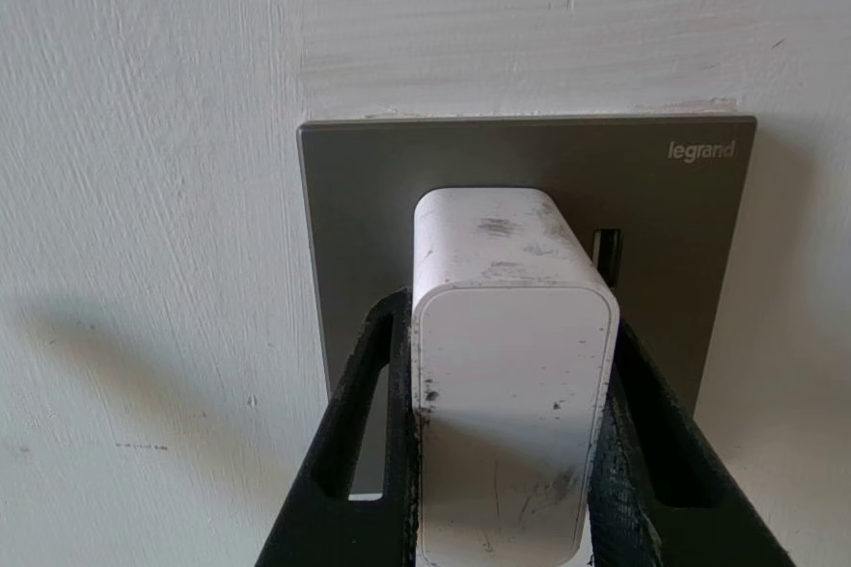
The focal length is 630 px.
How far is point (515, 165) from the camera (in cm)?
12.2
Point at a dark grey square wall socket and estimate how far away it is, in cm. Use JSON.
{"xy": [643, 174], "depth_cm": 12.1}
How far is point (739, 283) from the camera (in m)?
0.14
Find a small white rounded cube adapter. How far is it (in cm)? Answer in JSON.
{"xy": [513, 331], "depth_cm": 9.2}
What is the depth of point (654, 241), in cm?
12.7
